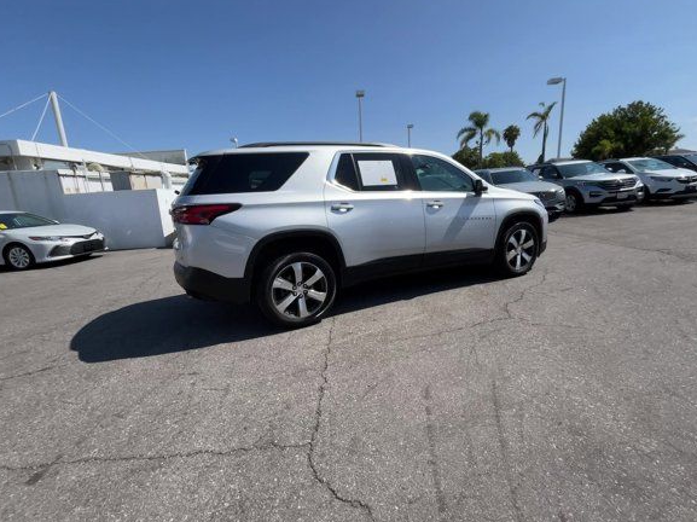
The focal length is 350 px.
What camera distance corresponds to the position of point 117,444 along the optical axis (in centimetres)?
214

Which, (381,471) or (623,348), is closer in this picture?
(381,471)

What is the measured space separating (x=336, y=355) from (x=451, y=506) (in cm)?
154

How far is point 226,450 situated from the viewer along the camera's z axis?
6.67 feet

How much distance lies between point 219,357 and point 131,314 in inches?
80.7

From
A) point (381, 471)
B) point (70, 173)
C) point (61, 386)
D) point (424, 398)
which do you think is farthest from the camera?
point (70, 173)

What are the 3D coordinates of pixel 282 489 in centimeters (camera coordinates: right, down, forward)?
(-33, 114, 175)

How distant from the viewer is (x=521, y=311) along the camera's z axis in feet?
12.1

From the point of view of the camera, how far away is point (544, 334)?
3158 millimetres

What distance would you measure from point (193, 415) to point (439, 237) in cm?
305

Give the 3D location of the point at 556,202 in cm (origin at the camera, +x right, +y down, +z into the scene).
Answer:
(562, -159, 925)

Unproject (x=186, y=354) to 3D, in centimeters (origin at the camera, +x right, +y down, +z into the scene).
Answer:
(-147, 85, 319)

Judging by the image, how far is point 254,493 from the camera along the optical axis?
1739 millimetres

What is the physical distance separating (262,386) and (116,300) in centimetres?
371

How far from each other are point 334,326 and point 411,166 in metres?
2.06

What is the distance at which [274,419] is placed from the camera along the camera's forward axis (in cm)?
225

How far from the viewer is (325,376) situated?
2698 mm

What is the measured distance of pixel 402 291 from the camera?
15.0ft

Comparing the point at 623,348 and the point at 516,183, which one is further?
the point at 516,183

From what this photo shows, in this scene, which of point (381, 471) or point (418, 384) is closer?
point (381, 471)

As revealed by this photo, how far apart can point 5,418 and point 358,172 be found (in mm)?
3459

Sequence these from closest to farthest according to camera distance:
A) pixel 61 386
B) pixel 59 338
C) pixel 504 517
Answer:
pixel 504 517 < pixel 61 386 < pixel 59 338

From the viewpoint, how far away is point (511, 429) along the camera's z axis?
2.05 m
